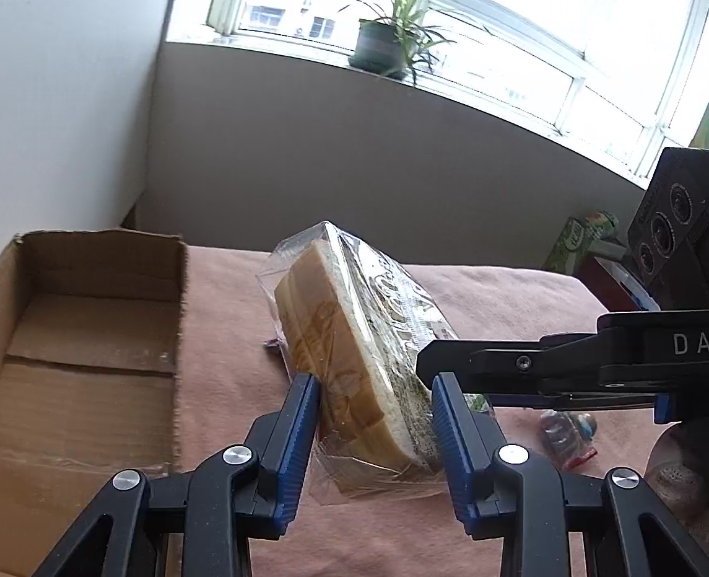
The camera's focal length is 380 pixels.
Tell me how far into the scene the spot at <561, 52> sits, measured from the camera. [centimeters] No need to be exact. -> 132 cm.
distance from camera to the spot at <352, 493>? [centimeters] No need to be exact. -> 12 cm.
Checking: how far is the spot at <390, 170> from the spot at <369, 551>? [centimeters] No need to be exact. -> 74 cm.
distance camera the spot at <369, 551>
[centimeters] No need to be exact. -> 19 cm.
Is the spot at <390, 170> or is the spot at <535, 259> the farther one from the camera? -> The spot at <535, 259>.
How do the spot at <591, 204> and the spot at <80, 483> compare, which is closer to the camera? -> The spot at <80, 483>.
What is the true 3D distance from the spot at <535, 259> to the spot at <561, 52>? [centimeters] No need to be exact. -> 112 cm.
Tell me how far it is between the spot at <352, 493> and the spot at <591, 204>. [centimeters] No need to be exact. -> 115 cm.
